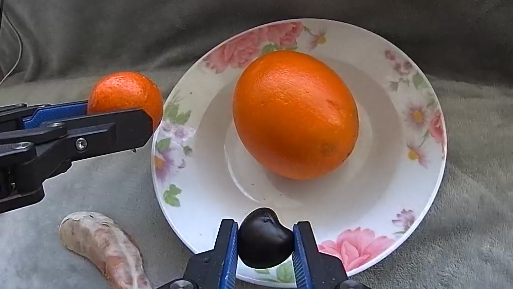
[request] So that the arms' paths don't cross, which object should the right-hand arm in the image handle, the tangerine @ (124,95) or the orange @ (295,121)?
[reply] The orange.
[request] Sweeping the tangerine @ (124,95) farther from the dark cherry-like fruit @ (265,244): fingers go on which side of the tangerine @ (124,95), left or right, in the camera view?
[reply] Right.
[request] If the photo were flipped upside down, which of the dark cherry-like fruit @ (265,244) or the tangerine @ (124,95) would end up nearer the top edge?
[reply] The dark cherry-like fruit.
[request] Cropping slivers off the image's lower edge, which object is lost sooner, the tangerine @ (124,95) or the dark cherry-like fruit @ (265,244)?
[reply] The dark cherry-like fruit.
